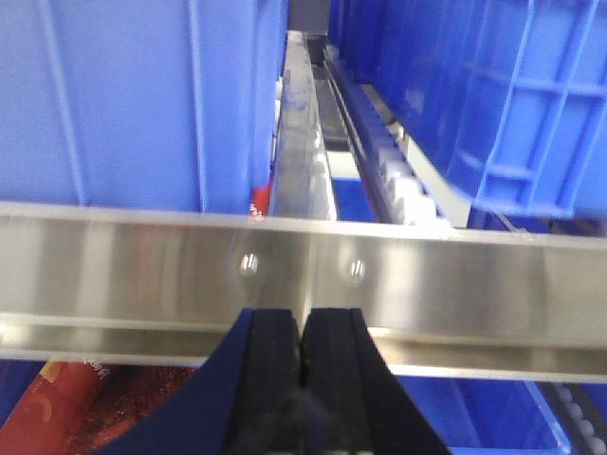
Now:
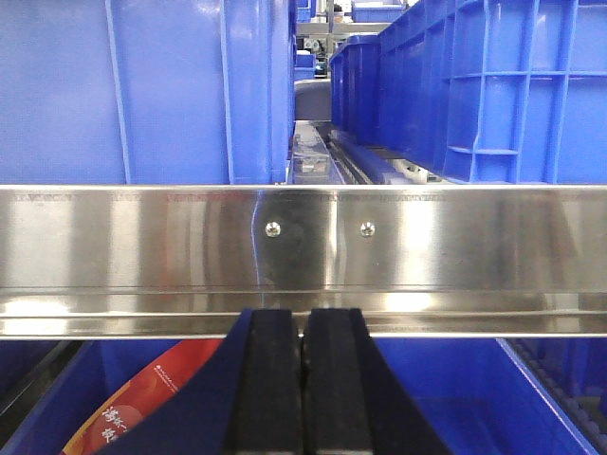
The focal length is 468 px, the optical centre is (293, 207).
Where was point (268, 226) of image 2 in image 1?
[246, 260]
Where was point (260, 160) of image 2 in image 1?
[240, 180]
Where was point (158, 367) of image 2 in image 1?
hidden
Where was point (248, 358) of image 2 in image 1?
on the gripper
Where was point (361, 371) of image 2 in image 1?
on the gripper
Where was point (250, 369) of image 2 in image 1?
on the gripper
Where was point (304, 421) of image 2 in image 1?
on the gripper
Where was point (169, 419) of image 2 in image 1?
on the gripper
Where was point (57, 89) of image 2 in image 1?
out of view
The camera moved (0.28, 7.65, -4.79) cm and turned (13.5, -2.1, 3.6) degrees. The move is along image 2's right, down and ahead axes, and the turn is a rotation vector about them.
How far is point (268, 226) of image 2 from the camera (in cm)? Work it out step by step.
In image 1: (246, 260)
Lens distortion: small
Without the rotation = (246, 260) rotated by (-13.5, 2.1, -3.6) degrees = (268, 379)
Parallax in y = 379 - 226 = 153 px
Pixels from centre = 379 - 207 = 172 px
Depth = (focal length · move down - pixels from centre · move ahead) / parallax = (468 · 7.65 - 172 · (-4.79)) / 153 = (3580.2 - (-823.88)) / 153 = 4404.08 / 153 = 28.8 cm
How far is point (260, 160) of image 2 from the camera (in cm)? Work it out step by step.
In image 1: (240, 180)
Lens distortion: small
Without the rotation = (240, 180) rotated by (-13.5, 2.1, -3.6) degrees = (259, 294)
Parallax in y = 294 - 160 = 134 px
Pixels from centre = 294 - 207 = 87 px
Depth = (focal length · move down - pixels from centre · move ahead) / parallax = (468 · 7.65 - 87 · (-4.79)) / 134 = (3580.2 - (-416.73)) / 134 = 3996.93 / 134 = 29.8 cm
